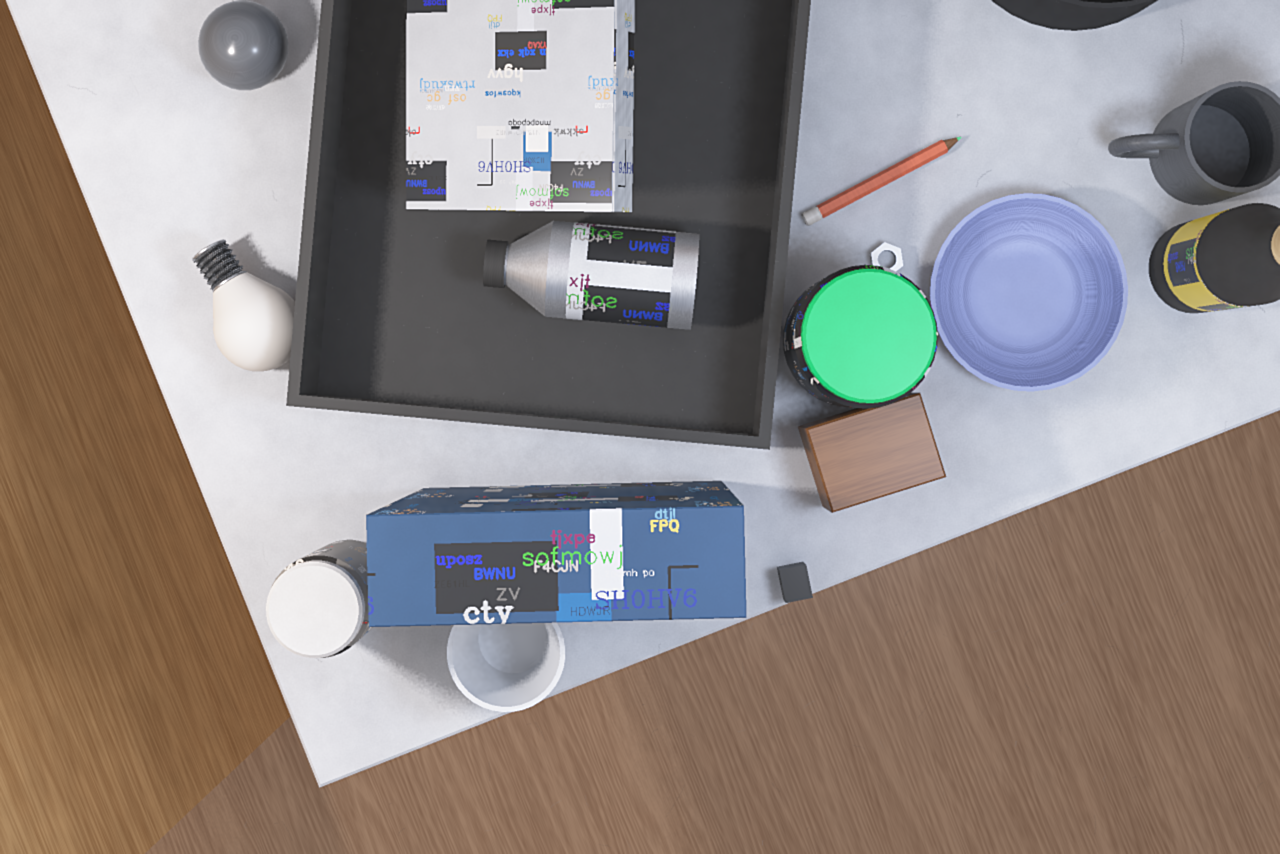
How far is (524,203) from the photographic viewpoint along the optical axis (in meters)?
1.244

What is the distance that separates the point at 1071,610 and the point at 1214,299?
919mm

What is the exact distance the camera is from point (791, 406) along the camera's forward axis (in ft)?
4.442

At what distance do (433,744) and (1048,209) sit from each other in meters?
1.034

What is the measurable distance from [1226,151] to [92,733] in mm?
864

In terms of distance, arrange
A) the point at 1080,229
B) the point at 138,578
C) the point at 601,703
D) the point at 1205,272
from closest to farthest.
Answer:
the point at 1205,272, the point at 1080,229, the point at 138,578, the point at 601,703

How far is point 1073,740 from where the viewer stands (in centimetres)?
212.4

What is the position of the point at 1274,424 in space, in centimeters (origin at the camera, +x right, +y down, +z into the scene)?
(64.9, -0.3, 211.8)

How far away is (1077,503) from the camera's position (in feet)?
6.952

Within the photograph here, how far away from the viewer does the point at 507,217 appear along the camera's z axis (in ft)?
4.424

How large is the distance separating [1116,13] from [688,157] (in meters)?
0.283

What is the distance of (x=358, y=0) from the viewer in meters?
1.346

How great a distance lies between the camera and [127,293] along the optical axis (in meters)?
1.352

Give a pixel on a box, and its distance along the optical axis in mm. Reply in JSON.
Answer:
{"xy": [557, 554], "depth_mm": 1065}

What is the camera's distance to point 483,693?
1.296 metres

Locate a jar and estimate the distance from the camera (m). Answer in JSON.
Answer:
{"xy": [321, 601], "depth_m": 1.203}

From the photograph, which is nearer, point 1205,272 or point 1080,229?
point 1205,272

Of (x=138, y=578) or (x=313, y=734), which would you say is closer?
(x=313, y=734)

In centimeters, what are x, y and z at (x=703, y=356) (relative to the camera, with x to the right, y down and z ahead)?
(4.1, -4.6, 135.0)
